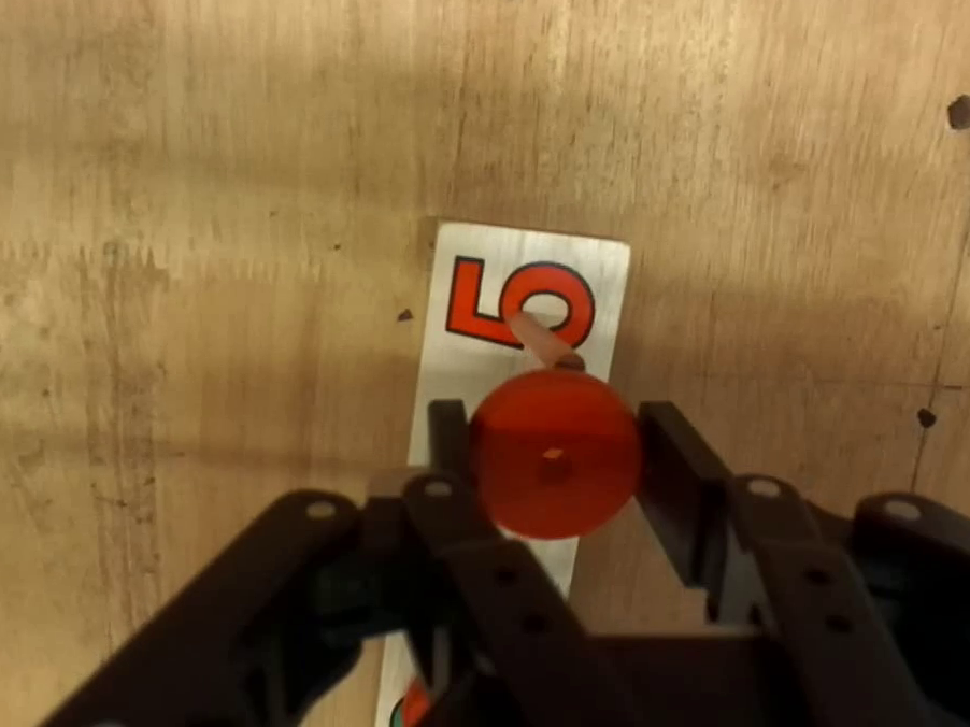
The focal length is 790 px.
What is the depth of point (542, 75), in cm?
21.5
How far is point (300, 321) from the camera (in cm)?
22.8
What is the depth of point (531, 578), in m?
0.10
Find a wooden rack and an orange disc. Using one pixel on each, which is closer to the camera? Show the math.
Wooden rack: at (464, 371), depth ≈ 23.1 cm
Orange disc: at (555, 415), depth ≈ 16.0 cm
Depths: 16.0 < 23.1
Closer to the camera: orange disc
